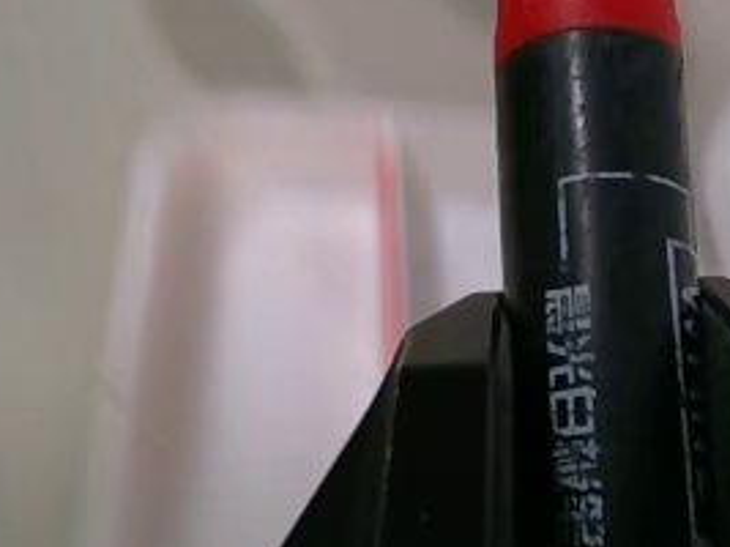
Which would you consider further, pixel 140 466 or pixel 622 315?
pixel 140 466

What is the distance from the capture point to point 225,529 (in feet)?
0.536

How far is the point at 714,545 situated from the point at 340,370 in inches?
4.11

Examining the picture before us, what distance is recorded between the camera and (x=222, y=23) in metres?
0.231

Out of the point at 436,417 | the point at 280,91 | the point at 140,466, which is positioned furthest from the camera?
the point at 280,91

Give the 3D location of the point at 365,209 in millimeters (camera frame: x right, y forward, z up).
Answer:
(0, 200, 12)

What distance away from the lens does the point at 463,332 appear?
0.280 ft

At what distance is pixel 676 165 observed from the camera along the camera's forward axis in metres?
0.093

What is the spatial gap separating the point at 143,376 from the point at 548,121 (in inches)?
4.02

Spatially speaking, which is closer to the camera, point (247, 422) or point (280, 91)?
point (247, 422)

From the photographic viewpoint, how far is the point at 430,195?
202mm

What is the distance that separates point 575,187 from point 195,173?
0.407ft

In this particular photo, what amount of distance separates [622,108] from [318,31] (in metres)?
0.148

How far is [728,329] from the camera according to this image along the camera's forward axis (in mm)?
81

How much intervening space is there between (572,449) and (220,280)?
0.115m

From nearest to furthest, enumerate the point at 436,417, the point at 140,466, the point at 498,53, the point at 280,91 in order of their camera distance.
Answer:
the point at 436,417 < the point at 498,53 < the point at 140,466 < the point at 280,91

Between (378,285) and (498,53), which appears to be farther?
(378,285)

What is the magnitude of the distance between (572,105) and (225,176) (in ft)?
0.391

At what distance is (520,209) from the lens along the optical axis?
0.094 meters

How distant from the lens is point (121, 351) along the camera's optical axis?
7.07 inches

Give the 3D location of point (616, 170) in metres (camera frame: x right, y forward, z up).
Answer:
(0.021, 0.090, 0.009)

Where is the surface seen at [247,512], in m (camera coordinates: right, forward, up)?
(-0.017, 0.165, -0.035)

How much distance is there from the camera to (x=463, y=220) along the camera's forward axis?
7.78 inches
